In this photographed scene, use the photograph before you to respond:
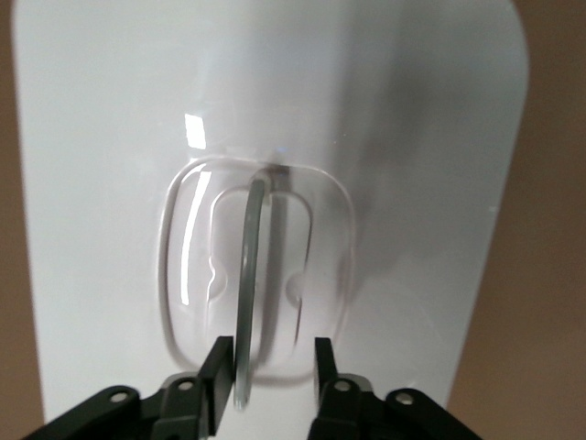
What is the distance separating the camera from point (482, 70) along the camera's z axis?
0.157 metres

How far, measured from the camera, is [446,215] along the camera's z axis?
0.175 m

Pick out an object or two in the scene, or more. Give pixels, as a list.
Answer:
- clear handle (247, 275)

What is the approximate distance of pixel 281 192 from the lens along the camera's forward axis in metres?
0.171

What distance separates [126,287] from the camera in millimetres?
184

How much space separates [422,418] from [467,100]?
134mm

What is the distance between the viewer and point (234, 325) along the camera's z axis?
7.52 inches

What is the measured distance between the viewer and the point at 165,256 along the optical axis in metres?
0.180

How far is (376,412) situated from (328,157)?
107 mm

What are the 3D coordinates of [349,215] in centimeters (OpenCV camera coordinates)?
(2.6, -0.4, 17.5)

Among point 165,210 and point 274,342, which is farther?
point 274,342

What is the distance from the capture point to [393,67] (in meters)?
0.157

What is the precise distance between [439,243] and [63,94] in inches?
7.52

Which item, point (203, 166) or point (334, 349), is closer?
point (203, 166)

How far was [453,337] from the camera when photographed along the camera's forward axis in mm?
195

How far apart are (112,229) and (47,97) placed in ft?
0.215

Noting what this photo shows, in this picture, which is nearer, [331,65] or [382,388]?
[331,65]

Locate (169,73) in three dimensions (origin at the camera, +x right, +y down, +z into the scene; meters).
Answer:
(-0.056, -0.067, 0.157)
